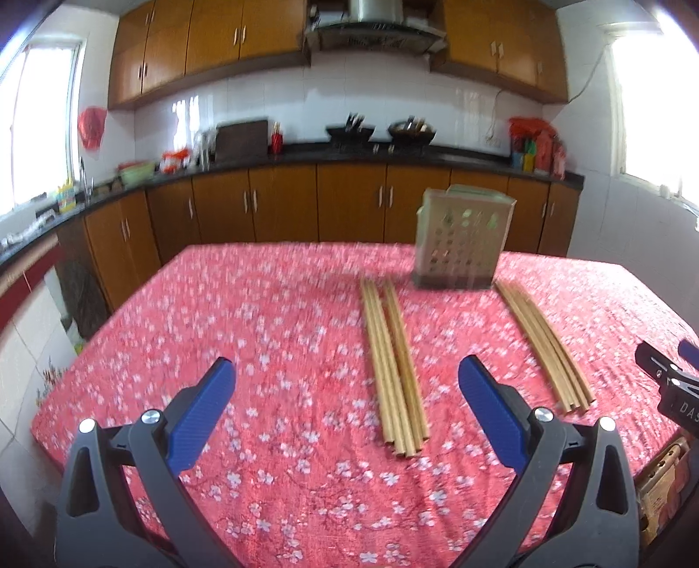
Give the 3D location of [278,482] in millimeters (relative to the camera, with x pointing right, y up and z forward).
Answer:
(-49, -137, 145)

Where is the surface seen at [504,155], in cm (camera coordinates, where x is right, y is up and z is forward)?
(129.1, 107.7, 176.0)

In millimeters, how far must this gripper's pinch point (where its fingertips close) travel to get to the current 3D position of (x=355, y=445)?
96

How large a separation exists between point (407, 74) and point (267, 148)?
3.823 feet

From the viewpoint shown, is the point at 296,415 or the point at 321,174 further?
the point at 321,174

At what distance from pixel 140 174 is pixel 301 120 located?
128.3 centimetres

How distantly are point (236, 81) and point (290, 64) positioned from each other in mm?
458

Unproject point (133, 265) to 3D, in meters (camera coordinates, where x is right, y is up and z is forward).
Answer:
(-1.292, 0.120, 1.222)

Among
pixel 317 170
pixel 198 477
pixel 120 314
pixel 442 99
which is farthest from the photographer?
pixel 442 99

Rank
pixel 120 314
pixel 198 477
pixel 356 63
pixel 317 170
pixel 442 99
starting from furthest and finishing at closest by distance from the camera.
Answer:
pixel 442 99
pixel 356 63
pixel 317 170
pixel 120 314
pixel 198 477

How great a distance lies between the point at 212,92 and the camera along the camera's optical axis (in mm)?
1467

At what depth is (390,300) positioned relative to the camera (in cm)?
34.5

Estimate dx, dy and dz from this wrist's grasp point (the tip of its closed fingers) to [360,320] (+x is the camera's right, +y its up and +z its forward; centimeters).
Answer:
(1.4, -0.6, 18.4)

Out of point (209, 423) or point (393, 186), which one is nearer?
point (209, 423)

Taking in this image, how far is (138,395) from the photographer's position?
0.619 feet

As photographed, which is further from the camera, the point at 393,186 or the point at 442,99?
the point at 442,99

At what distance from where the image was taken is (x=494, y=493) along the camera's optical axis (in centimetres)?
12.7

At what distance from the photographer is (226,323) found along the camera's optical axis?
0.991 feet

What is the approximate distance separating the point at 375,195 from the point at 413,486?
1.410 meters

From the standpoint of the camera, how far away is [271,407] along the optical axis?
20.3 cm

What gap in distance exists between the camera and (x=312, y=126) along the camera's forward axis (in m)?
1.661

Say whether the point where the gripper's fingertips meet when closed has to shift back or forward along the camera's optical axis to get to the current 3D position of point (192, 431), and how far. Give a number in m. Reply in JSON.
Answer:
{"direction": "back", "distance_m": 0.064}

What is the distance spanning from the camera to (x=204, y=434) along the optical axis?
73 millimetres

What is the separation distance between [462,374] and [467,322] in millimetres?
225

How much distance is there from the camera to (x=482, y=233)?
330 mm

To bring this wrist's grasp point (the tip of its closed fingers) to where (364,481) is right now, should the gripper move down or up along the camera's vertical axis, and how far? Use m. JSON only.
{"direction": "down", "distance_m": 0.100}

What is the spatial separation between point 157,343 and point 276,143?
69.62 inches
